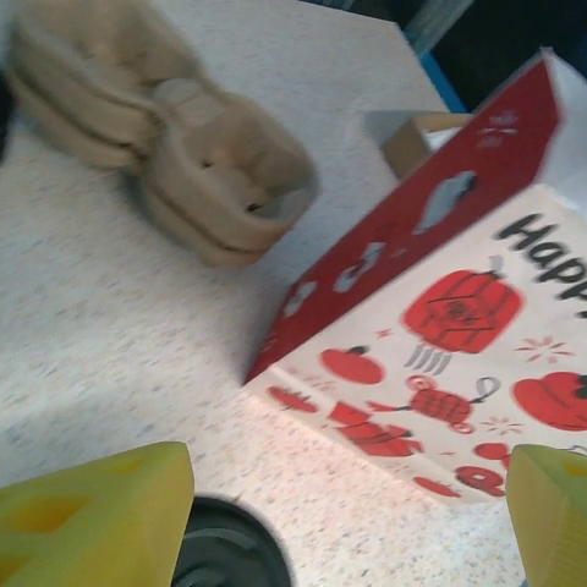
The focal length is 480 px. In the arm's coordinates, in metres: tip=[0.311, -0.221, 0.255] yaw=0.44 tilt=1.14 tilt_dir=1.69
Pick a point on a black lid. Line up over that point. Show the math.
Black lid: pixel (229, 549)
Spot straight below the gripper: (107, 548)
Offset right in the picture ≈ 0.025 m
Offset up in the picture ≈ -0.006 m
Picture right, in the arm's axes = (cos(yaw), sin(yaw)) = (cos(0.44), sin(0.44)) = (0.905, 0.426)
Picture up, in the arm's axes = (-sin(yaw), cos(yaw)) = (-0.426, 0.905)
Move = offset right × picture right + offset up × picture up = 0.025 × (0.905, 0.426) + (-0.006) × (-0.426, 0.905) = (0.025, 0.005) m
New position = tip + move = (0.311, -0.221) + (0.025, 0.005) = (0.336, -0.216) m
Distance to move = √(0.025² + 0.005²) = 0.025 m
Lined up before moving (within 0.02 m)? 0.025 ≥ 0.02, so no
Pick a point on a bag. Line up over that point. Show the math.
Bag: pixel (473, 324)
Spot straight below the gripper: (107, 548)
Offset right in the picture ≈ 0.104 m
Offset up in the picture ≈ 0.087 m
Picture right, in the arm's axes = (cos(yaw), sin(yaw)) = (cos(0.44), sin(0.44)) = (0.905, 0.426)
Picture up, in the arm's axes = (-sin(yaw), cos(yaw)) = (-0.426, 0.905)
Move = offset right × picture right + offset up × picture up = 0.104 × (0.905, 0.426) + 0.087 × (-0.426, 0.905) = (0.057, 0.123) m
New position = tip + move = (0.311, -0.221) + (0.057, 0.123) = (0.368, -0.098) m
Distance to move = √(0.057² + 0.123²) = 0.136 m
Lined up before moving (within 0.02 m)? 0.136 ≥ 0.02, so no
